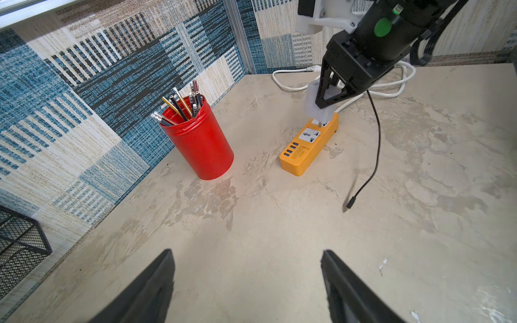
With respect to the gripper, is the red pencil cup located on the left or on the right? Aligning the TCP with the red pencil cup requires a shift to the left.
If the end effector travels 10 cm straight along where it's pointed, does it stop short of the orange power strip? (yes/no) Yes
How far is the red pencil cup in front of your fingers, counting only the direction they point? The gripper's remaining advance to be level with the red pencil cup is 26.9 cm.
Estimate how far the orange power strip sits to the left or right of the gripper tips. Laterally, the orange power strip lies away from the gripper tips by 12.3 cm right.
